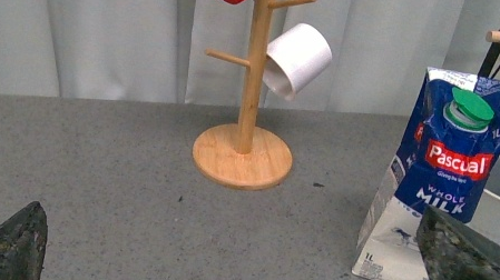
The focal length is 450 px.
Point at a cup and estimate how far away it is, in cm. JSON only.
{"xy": [301, 53], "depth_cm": 50.5}
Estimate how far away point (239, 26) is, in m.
0.619
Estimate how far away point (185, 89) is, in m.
0.696
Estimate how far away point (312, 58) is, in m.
0.509
